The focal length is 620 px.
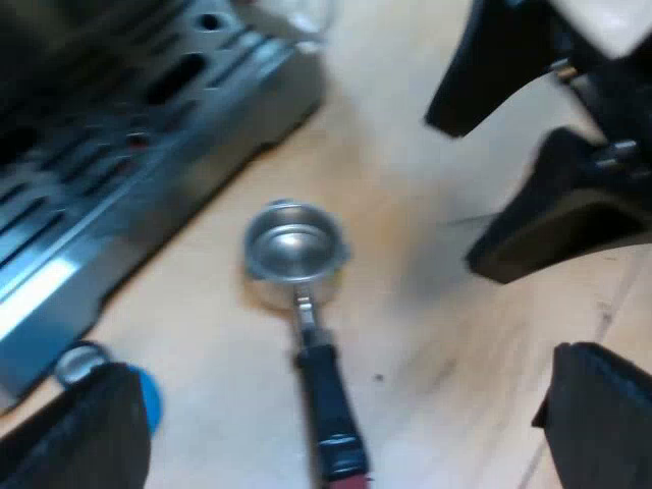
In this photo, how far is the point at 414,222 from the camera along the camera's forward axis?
0.417 m

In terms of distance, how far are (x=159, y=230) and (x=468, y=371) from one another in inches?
7.81

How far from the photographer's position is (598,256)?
1.352ft

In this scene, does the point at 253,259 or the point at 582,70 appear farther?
the point at 253,259

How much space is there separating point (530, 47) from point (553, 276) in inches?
7.37

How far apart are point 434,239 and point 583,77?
8.21 inches

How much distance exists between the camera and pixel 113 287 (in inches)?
14.73

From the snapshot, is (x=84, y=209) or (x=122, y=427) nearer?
(x=122, y=427)

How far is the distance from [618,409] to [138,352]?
30.8 cm

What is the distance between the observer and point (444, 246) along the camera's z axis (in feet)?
1.338

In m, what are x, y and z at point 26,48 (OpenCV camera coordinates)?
(-0.188, -0.130, 0.380)

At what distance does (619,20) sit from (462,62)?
8.7 centimetres

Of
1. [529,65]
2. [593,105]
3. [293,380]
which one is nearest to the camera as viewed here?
[593,105]

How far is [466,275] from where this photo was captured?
1.300ft

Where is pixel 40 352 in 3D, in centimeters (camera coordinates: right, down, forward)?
(-15.2, 4.8, 32.3)

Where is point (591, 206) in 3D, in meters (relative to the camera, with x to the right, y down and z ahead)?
(0.084, -0.018, 0.203)

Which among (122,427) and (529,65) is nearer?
(122,427)

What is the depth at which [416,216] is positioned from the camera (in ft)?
1.379

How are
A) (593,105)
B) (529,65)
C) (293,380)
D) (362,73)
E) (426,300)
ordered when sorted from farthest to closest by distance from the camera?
(362,73) > (426,300) > (293,380) > (529,65) > (593,105)

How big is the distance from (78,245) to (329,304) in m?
0.146

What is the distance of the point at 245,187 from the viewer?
42.3 centimetres

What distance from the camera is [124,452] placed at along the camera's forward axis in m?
0.098

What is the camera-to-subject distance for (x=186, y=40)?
0.411 m
